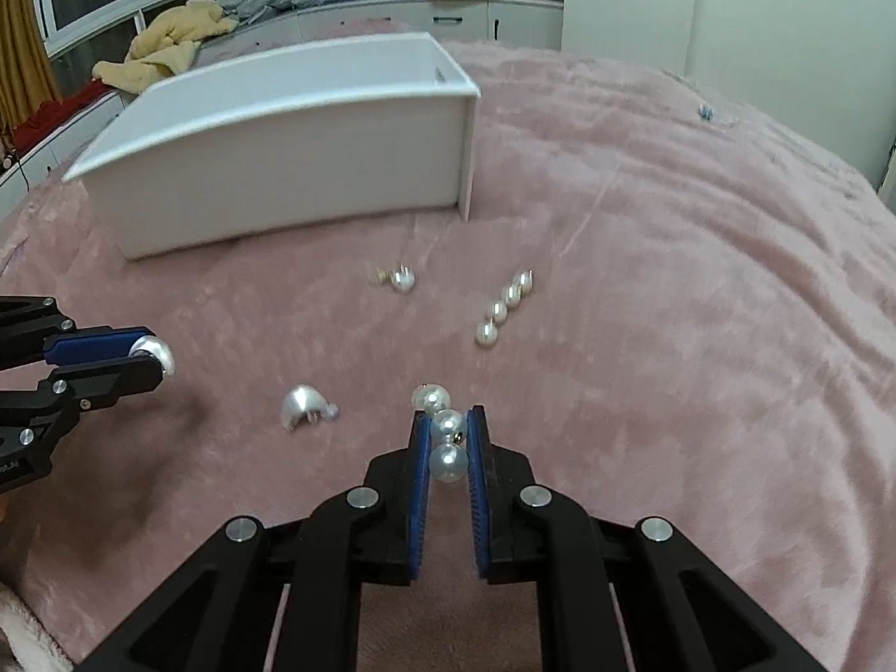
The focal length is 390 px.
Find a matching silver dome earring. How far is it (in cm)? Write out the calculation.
Pixel: (305, 406)
Endpoints: (302, 384), (312, 424)
Apparent size = √((312 − 302)² + (424 − 384)²) = 41 px
Physical size ≈ 2.0 cm
Depth = focal length × physical size ÷ apparent size = 390 × 2.0 ÷ 41 = 19.0 cm
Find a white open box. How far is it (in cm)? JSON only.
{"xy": [285, 152], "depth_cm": 21.1}
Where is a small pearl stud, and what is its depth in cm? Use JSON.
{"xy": [401, 278], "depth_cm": 22.6}
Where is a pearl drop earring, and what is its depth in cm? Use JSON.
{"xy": [448, 446], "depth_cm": 11.0}
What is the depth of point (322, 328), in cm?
20.9
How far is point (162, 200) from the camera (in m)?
0.209
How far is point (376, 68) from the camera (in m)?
0.314
